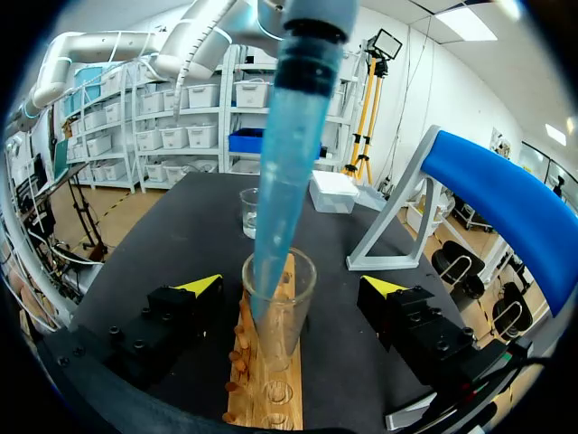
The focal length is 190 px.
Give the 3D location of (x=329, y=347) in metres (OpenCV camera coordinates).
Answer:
(0.047, 0.176, 0.198)

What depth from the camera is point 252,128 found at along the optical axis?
6.637 ft

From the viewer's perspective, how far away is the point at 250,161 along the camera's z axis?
2.049 metres

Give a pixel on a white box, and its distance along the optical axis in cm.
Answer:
[332,192], 45.5 cm

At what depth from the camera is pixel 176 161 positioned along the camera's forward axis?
1894mm

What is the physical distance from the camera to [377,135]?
82.71 inches

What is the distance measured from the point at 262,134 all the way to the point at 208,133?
639 millimetres

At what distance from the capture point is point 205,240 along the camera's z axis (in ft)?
1.127

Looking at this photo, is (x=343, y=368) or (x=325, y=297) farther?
(x=325, y=297)

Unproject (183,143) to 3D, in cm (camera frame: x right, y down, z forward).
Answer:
(-114.8, -71.5, 167.9)

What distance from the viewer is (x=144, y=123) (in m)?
1.746

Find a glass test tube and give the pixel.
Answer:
(280, 306)

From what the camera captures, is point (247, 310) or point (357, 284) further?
point (357, 284)

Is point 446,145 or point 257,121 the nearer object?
point 446,145

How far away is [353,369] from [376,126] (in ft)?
8.043

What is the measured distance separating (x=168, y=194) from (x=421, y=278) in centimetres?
67.3

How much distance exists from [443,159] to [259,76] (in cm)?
207.9

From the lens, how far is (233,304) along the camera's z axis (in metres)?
0.241

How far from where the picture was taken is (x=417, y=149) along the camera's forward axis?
0.724 feet
